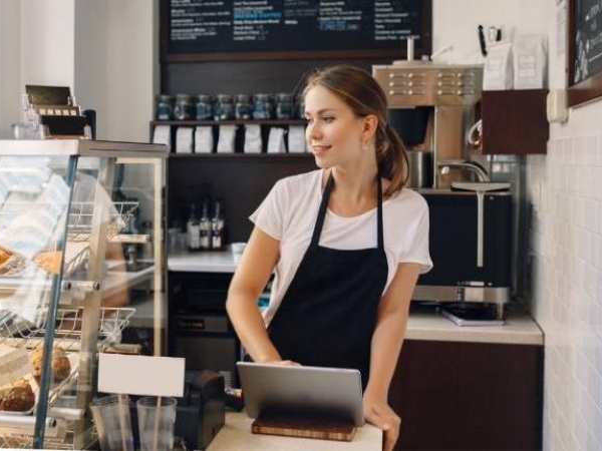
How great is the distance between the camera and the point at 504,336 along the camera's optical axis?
9.66 feet

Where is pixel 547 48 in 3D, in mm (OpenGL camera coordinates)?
(866, 623, -2984)

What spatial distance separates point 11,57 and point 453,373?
261cm

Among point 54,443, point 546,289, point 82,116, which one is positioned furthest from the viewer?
point 546,289

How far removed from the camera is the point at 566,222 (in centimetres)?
254

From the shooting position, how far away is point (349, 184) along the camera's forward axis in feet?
7.00

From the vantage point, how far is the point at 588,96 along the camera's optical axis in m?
2.18

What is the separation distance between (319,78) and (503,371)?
1.42 meters

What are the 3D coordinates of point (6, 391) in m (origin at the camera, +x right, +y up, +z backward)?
(-0.55, -0.31, -1.54)

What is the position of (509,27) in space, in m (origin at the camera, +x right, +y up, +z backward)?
(0.98, 0.93, -3.99)

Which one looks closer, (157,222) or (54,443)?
(54,443)

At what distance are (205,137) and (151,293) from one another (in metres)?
2.55

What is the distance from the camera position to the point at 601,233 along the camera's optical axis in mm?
2082

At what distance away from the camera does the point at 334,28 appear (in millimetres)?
4551

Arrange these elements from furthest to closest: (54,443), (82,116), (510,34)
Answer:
(510,34) > (82,116) > (54,443)

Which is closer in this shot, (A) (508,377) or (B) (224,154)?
(A) (508,377)

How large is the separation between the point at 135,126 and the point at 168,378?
3.36 metres

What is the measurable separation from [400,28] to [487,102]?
1.61m

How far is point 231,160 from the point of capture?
4679 mm

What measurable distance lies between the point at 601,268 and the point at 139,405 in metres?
1.21

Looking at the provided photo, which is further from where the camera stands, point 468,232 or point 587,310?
point 468,232

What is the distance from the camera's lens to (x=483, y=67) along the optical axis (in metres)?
3.40

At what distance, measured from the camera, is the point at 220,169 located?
471 centimetres
